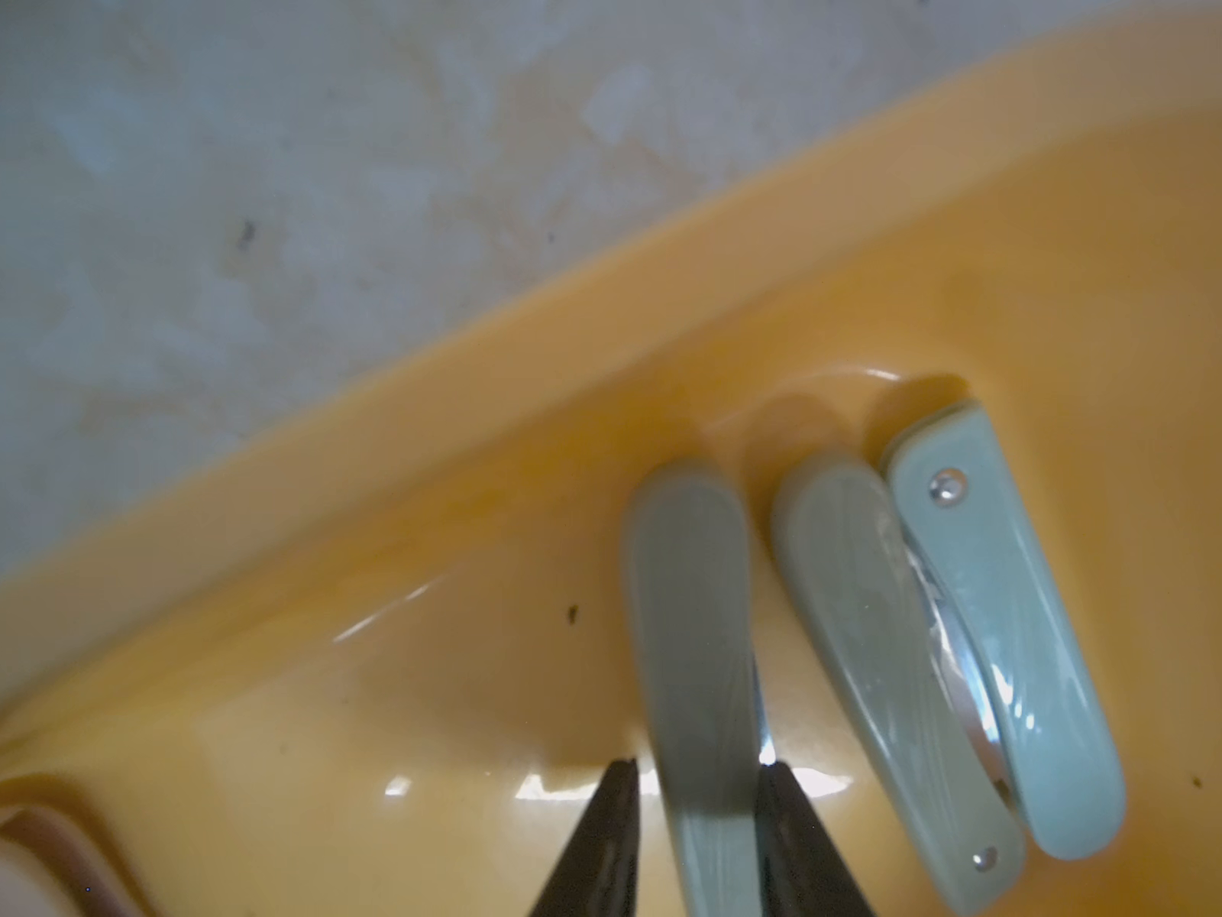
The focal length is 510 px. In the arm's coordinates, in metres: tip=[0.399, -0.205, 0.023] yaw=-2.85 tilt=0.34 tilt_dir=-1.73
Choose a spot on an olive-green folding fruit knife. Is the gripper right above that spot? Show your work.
Olive-green folding fruit knife: pixel (694, 636)
Spot straight below the gripper: (679, 767)
Error right in the image ~ 0.001 m
Error up in the image ~ 0.029 m
Image right, in the arm's axes = (cos(yaw), sin(yaw)) = (cos(-2.85), sin(-2.85)) = (-0.958, -0.287)
Image up, in the arm's axes = (-sin(yaw), cos(yaw)) = (0.287, -0.958)
Move = error right * image right + error up * image up = 0.001 * (-0.958, -0.287) + 0.029 * (0.287, -0.958) = (0.007, -0.028) m
New position = tip + move = (0.399, -0.205) + (0.007, -0.028) = (0.406, -0.233) m
Distance to move = sqrt(0.007**2 + (-0.028)**2) = 0.029 m
Lined up (within 0.02 m)? 0.029 >= 0.02, so no
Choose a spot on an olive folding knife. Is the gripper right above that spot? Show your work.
Olive folding knife: pixel (878, 652)
Spot straight below the gripper: (679, 767)
Error right in the image ~ 0.037 m
Error up in the image ~ 0.019 m
Image right, in the arm's axes = (cos(yaw), sin(yaw)) = (cos(-2.85), sin(-2.85)) = (-0.958, -0.287)
Image up, in the arm's axes = (-sin(yaw), cos(yaw)) = (0.287, -0.958)
Move = error right * image right + error up * image up = 0.037 * (-0.958, -0.287) + 0.019 * (0.287, -0.958) = (-0.030, -0.029) m
New position = tip + move = (0.399, -0.205) + (-0.030, -0.029) = (0.369, -0.234) m
Distance to move = sqrt((-0.030)**2 + (-0.029)**2) = 0.042 m
Lined up (within 0.02 m)? 0.042 >= 0.02, so no
